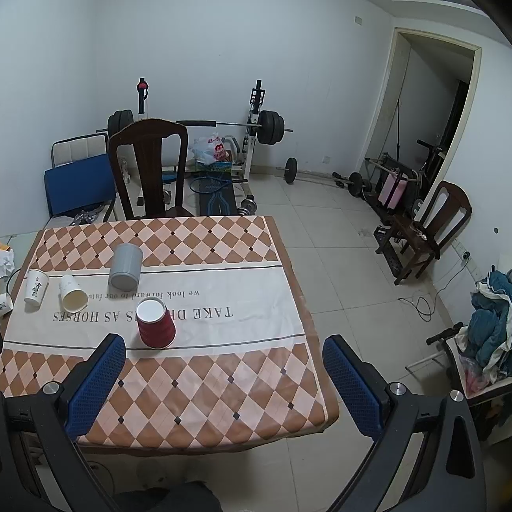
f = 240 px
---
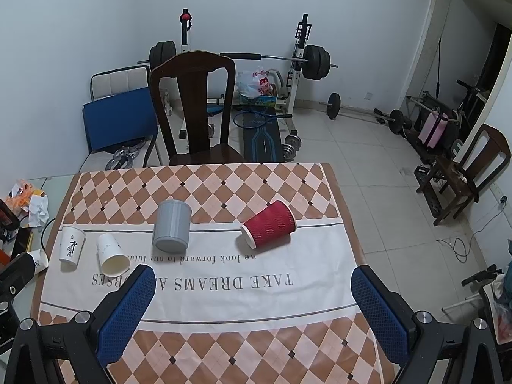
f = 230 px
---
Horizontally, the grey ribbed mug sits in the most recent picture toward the left.
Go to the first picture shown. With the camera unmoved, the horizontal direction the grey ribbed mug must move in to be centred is right.
